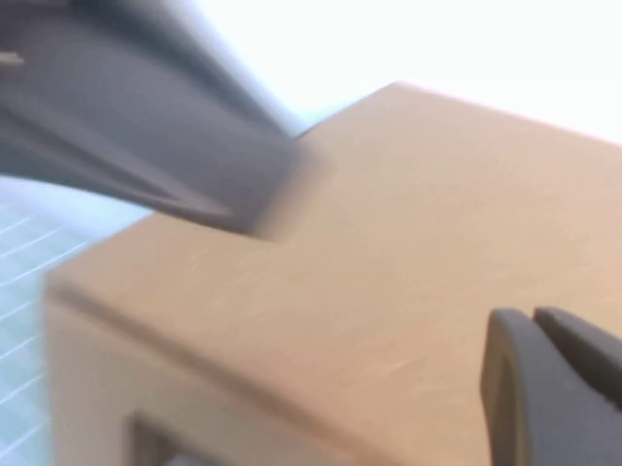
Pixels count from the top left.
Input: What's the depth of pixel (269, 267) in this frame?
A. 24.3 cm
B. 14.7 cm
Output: A
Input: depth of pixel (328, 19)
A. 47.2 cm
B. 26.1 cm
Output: A
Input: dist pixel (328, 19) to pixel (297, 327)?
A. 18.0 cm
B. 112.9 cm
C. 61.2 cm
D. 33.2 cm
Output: D
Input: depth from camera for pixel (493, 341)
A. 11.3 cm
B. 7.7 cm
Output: A
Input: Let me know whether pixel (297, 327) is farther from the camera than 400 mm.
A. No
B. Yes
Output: A
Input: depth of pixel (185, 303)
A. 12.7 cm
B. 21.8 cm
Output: B
